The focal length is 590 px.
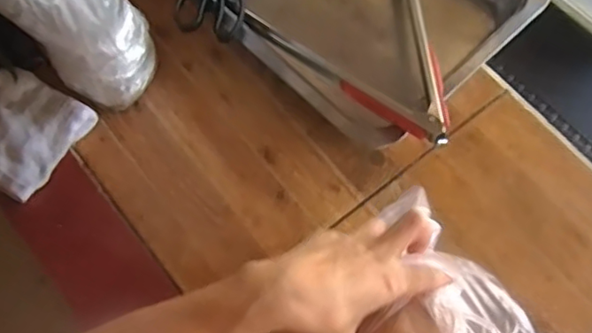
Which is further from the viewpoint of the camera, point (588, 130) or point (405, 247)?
point (588, 130)

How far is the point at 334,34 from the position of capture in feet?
2.218

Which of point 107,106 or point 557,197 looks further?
point 107,106

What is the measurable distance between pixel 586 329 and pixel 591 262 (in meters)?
0.064

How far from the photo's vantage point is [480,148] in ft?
2.031

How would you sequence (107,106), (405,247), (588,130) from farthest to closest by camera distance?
(588,130) > (107,106) > (405,247)

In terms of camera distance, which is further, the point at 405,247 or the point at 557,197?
the point at 557,197

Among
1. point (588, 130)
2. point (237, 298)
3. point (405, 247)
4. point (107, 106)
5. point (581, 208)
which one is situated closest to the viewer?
point (237, 298)

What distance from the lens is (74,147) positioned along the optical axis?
0.641 m

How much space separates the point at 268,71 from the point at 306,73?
5.8 centimetres

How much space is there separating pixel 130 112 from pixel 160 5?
5.11 inches

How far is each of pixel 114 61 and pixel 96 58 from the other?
2.3 centimetres

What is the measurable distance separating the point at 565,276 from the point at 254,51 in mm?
386

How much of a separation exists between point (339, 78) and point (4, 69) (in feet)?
1.188

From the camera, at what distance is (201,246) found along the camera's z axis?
1.953 ft

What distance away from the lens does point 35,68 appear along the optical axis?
67.7cm

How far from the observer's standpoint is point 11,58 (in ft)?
2.180

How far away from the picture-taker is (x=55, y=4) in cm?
50.5

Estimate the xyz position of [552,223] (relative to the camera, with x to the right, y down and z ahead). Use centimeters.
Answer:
(25.0, 5.7, 57.8)

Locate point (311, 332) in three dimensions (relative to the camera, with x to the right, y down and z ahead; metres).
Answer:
(0.010, 0.105, 0.367)

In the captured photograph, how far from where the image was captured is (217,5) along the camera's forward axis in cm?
64.0

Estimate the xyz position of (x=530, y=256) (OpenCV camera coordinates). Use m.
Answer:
(0.226, 0.087, 0.568)

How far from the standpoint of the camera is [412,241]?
43.3 centimetres
